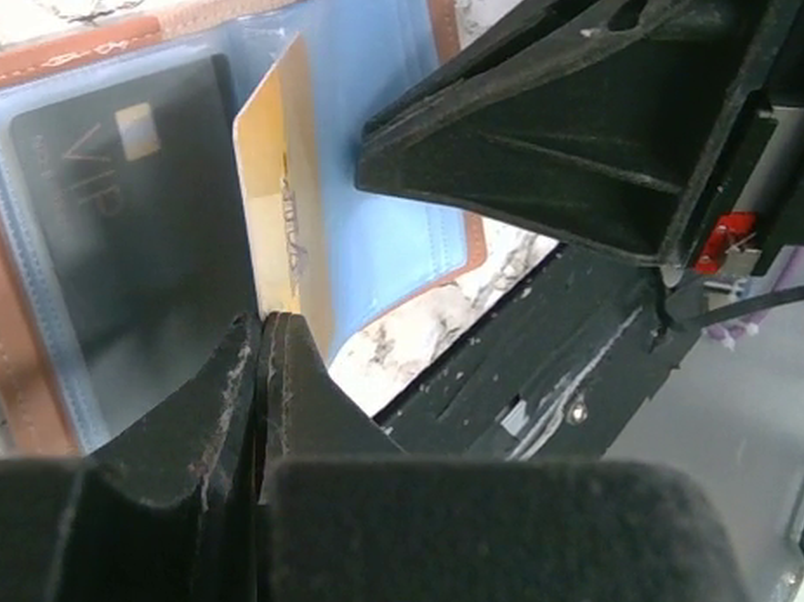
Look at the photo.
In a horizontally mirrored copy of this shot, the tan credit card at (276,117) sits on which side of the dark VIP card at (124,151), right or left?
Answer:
Left.
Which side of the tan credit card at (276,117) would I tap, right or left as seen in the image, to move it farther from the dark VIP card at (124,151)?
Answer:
Left.
